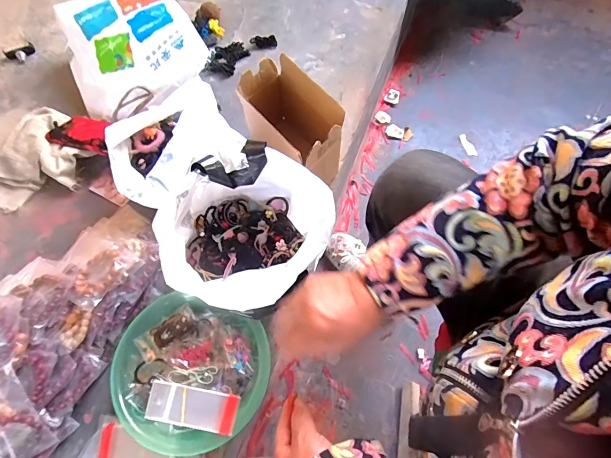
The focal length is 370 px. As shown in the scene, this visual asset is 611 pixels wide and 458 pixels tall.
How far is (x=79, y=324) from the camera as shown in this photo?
0.597 m

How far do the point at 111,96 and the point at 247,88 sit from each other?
345 mm

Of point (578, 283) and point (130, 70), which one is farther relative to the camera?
point (130, 70)

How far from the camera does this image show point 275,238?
2.229 ft

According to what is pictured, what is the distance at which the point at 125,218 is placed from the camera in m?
0.721

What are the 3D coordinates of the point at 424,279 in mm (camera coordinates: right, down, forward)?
(115, 49, 352)

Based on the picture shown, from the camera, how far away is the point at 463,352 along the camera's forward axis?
12.89 inches

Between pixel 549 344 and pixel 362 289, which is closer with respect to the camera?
pixel 549 344

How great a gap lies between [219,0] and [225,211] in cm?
70.1

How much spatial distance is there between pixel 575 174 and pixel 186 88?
26.91 inches

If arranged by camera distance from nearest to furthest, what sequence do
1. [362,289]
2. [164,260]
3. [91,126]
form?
[362,289], [164,260], [91,126]

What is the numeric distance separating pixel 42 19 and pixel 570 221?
1314mm

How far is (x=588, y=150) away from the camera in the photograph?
11.41 inches

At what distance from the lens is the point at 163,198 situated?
69.5cm

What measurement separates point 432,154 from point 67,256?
65.4 cm

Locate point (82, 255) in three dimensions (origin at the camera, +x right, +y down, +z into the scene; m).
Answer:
(-0.399, 0.047, 0.655)

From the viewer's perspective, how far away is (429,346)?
803mm

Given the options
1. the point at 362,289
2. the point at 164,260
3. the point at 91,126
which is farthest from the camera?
the point at 91,126

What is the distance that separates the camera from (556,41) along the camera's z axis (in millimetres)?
1232

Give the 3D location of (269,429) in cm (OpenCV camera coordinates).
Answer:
(-7.3, 40.4, 73.6)

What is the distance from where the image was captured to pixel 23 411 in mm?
521

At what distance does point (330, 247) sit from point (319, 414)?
359mm
